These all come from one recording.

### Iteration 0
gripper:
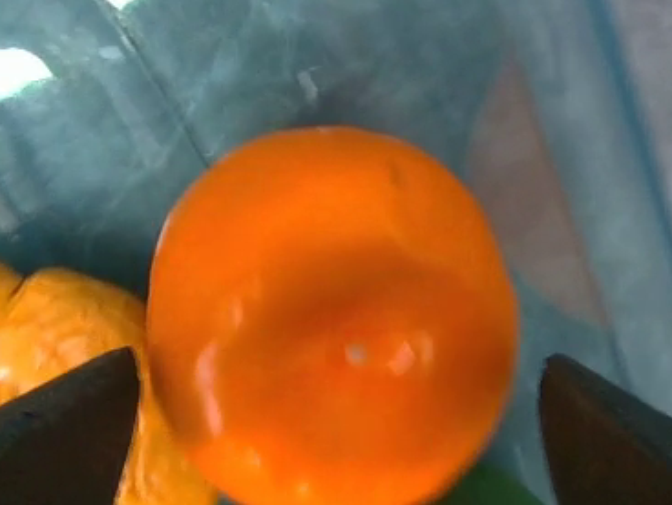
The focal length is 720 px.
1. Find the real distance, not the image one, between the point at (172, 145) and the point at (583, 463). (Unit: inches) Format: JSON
{"result_in": 5}

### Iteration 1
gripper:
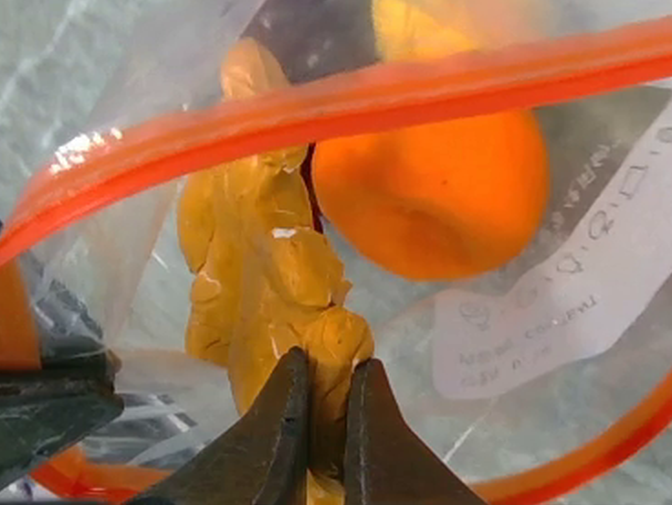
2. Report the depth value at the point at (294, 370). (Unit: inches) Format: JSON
{"result_in": 5}

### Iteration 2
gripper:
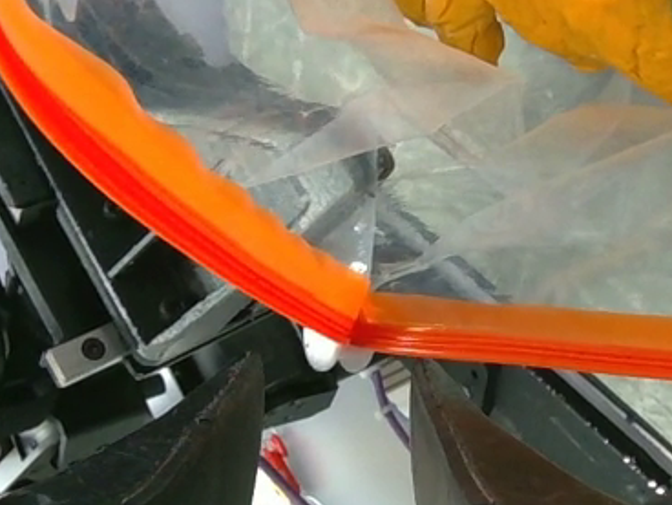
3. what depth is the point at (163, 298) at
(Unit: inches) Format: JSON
{"result_in": 7}

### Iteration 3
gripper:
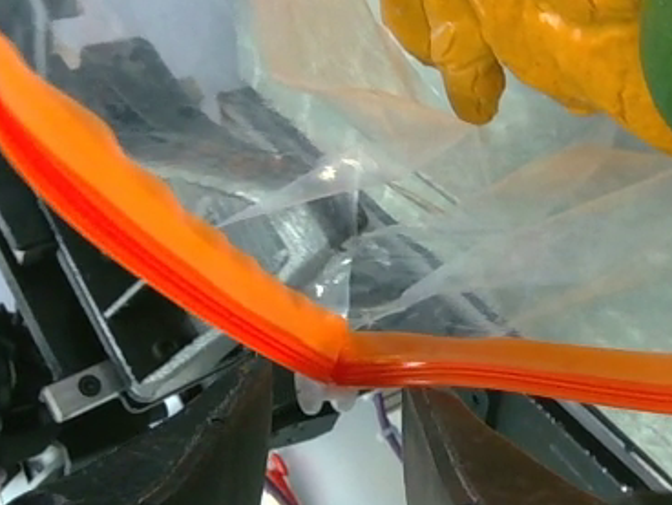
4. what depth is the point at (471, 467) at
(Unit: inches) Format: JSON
{"result_in": 3}
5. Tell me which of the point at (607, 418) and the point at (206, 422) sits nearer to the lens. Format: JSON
{"result": "point at (206, 422)"}
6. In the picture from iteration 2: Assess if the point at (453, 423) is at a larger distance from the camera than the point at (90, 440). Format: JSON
{"result": false}
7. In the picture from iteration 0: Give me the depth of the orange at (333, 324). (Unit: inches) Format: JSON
{"result_in": 5}

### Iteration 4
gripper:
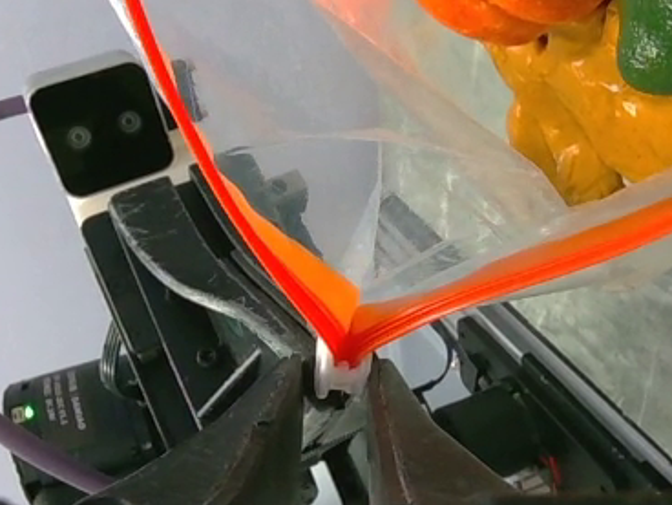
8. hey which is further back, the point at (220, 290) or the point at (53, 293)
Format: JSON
{"result": "point at (53, 293)"}
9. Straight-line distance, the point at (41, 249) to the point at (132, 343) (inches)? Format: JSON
{"result_in": 18}
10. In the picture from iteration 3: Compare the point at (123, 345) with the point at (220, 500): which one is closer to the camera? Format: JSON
{"result": "point at (220, 500)"}

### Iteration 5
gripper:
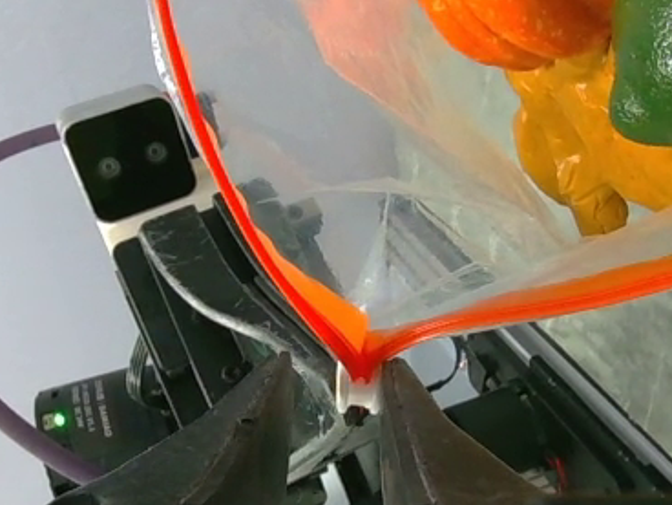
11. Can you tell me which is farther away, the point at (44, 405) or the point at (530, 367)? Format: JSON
{"result": "point at (530, 367)"}
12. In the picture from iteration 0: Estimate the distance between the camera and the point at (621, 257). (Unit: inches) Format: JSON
{"result_in": 8}
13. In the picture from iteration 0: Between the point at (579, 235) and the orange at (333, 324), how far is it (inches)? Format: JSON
{"result_in": 4}
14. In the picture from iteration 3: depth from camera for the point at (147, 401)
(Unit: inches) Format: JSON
{"result_in": 8}
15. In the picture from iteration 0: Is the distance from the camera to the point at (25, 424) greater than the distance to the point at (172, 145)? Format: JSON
{"result": false}
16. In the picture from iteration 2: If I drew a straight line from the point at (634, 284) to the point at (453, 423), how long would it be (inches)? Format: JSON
{"result_in": 9}
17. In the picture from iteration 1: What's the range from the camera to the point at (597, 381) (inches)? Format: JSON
{"result_in": 12}
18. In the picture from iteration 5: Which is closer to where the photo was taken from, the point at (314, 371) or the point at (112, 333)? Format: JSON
{"result": "point at (314, 371)"}
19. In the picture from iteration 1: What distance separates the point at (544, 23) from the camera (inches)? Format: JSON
{"result_in": 10}
